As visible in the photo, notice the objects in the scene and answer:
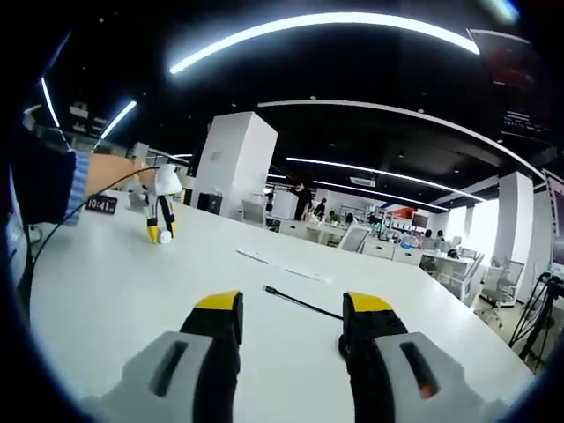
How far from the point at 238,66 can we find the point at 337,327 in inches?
122.99

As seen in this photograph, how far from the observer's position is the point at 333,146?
13.449ft

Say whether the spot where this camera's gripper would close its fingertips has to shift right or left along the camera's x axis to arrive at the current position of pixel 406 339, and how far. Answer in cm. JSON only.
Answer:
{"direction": "right", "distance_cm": 3.4}

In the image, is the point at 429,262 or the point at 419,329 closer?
the point at 419,329

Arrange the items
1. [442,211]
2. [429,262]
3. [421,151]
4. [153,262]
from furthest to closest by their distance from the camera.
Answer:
[442,211], [421,151], [429,262], [153,262]

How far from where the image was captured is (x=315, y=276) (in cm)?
49.4

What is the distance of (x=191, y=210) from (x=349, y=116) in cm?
292.2

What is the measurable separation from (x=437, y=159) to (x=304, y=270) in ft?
13.84

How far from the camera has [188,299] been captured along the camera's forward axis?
0.23 metres

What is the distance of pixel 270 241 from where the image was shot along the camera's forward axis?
0.85 metres

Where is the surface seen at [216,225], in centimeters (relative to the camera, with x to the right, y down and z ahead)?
(-41.5, 6.0, 95.8)

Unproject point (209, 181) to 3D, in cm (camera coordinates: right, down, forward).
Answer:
(-158.4, -63.4, 326.3)

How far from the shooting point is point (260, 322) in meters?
0.23

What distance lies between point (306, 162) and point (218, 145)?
8.540ft

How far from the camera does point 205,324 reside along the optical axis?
0.216 ft

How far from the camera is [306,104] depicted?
9.249 feet

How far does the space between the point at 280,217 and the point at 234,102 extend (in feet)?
7.96

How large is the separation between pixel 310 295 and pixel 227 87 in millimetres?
3475

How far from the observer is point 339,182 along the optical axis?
191.11 inches

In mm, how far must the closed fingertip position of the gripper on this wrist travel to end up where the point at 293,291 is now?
260

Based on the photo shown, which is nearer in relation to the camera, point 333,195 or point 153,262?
point 153,262

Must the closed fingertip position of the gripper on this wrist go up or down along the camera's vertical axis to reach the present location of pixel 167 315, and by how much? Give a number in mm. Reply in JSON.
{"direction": "down", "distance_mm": 74}

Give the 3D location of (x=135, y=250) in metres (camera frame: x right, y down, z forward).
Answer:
(-0.359, 0.083, 0.306)

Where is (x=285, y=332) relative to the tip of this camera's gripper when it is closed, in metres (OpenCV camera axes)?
(-0.021, 0.105, 0.088)

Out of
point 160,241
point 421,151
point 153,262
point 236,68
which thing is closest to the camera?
point 153,262

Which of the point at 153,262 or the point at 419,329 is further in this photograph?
the point at 153,262

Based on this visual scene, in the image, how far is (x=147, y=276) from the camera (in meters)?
0.24
